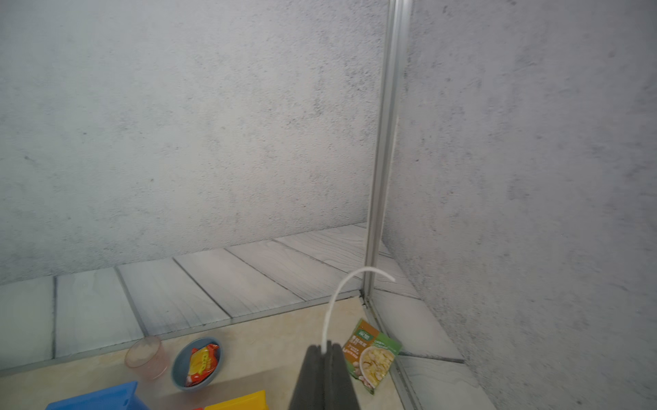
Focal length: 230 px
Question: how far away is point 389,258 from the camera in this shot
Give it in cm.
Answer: 60.9

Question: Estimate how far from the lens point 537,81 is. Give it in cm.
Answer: 22.9

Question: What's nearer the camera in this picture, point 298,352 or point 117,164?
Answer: point 117,164

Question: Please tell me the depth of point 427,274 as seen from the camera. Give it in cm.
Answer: 46.2

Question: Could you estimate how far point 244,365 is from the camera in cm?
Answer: 59.1

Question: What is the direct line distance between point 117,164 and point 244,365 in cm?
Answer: 50.8

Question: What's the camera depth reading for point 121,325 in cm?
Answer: 61.1

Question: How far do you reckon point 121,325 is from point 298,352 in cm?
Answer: 47.8

